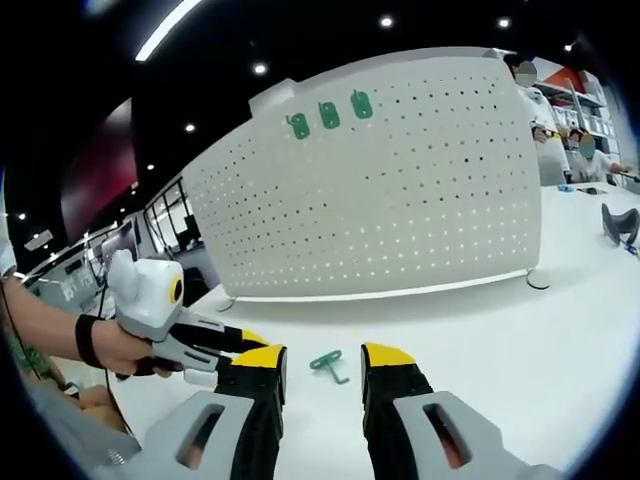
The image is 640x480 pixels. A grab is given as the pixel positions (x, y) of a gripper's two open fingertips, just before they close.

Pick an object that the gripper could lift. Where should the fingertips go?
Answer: [[322, 375], [342, 367]]

